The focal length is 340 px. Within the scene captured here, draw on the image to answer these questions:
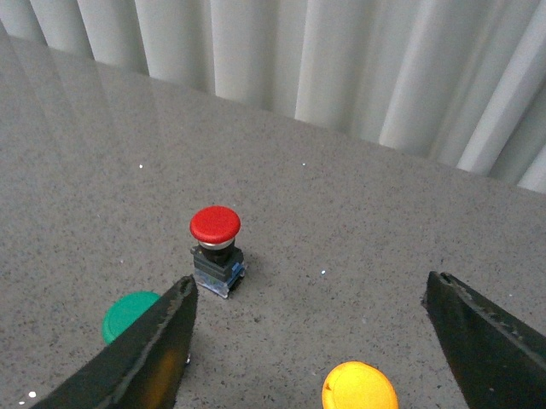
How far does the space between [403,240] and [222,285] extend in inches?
7.94

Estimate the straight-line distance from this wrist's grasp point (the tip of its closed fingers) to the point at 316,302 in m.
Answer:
0.211

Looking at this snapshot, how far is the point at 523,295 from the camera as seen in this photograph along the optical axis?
318mm

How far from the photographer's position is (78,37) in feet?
2.182

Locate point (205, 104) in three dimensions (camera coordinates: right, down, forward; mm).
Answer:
(-117, -178, 580)

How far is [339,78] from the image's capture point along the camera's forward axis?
515 millimetres

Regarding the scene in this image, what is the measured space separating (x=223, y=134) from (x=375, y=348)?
36.4cm

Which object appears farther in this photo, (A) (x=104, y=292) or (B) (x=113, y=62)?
(B) (x=113, y=62)

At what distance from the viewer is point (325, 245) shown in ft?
1.157

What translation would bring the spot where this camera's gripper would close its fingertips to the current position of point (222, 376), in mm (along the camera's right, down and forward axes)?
(-45, 101, 148)

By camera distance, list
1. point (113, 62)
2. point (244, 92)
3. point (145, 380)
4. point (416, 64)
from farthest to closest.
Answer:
point (113, 62), point (244, 92), point (416, 64), point (145, 380)

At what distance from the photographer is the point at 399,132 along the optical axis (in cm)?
50.0

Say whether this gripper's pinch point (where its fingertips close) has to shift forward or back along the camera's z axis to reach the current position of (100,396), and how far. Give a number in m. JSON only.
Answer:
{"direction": "back", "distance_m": 0.043}

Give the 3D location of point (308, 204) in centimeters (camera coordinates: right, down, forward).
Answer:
(4.1, -0.5, 40.1)

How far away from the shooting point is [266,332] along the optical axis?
27.6 cm

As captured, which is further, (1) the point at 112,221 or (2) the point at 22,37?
(2) the point at 22,37

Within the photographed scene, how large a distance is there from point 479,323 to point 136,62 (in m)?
0.731

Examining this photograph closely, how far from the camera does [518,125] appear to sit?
44.4 centimetres

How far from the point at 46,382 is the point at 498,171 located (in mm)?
572

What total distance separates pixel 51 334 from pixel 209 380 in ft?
0.430

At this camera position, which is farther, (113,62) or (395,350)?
(113,62)

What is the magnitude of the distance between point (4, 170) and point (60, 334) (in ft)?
0.860

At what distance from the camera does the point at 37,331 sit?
0.867 ft

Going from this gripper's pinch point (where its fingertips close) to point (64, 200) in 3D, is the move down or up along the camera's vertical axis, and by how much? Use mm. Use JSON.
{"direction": "up", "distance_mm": 31}

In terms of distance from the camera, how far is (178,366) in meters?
0.086

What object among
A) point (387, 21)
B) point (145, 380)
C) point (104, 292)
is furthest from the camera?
point (387, 21)

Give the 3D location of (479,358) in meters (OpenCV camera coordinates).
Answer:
(0.047, 0.034, 0.077)
